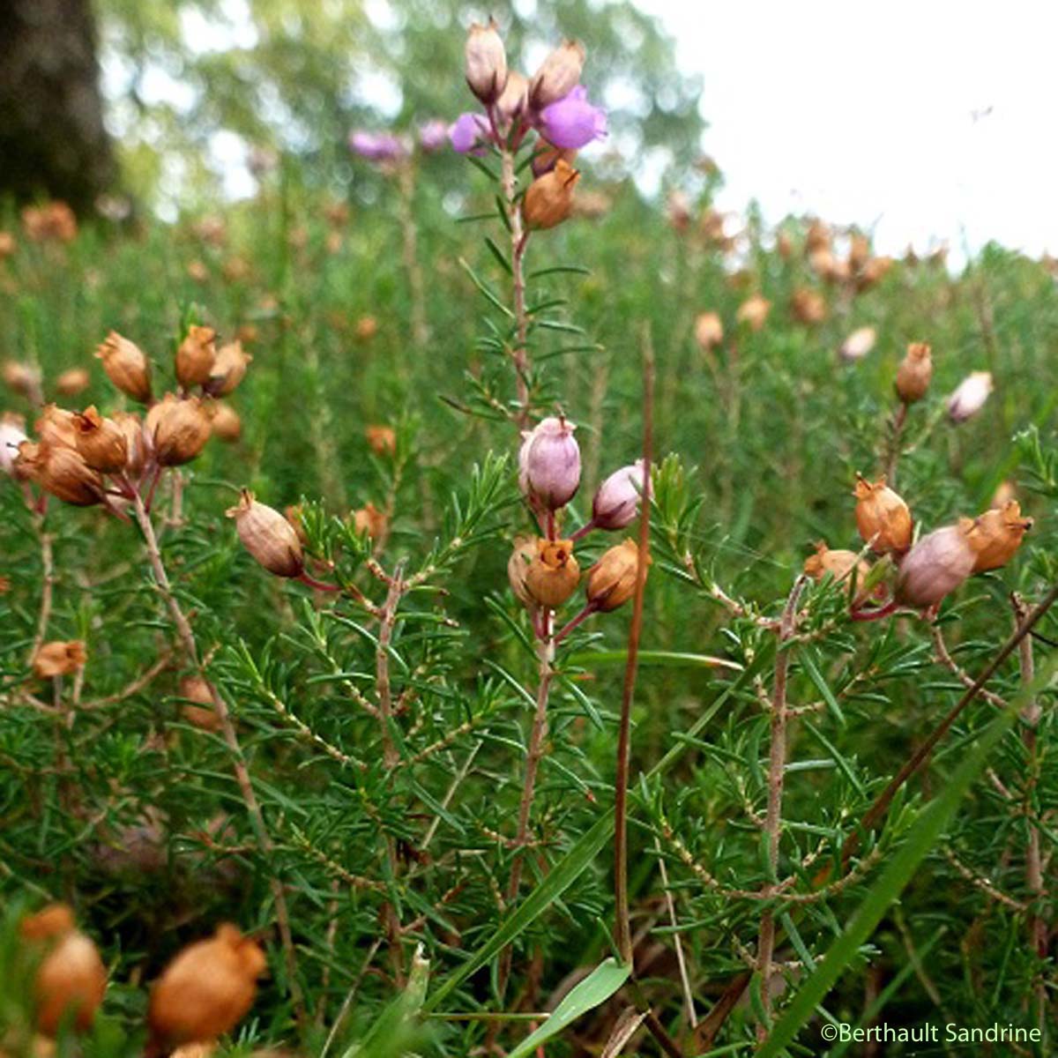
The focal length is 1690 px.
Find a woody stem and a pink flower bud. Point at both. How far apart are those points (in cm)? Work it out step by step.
Woody stem: at (231, 742), depth ~ 11.7 cm
Pink flower bud: at (550, 464), depth ~ 10.9 cm
Difference across the image ~ 2.9 cm
Depth difference = 11.7 - 10.9 = 0.8 cm
Distance = sqrt(difference across the image**2 + depth difference**2) = sqrt(2.9**2 + 0.8**2) = 3.0 cm
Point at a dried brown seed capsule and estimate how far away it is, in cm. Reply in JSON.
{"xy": [64, 972], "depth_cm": 7.7}
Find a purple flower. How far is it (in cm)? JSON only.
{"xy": [572, 121], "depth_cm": 13.3}
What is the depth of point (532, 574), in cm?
10.4
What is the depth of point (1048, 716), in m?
0.115
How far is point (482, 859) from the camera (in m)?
0.117
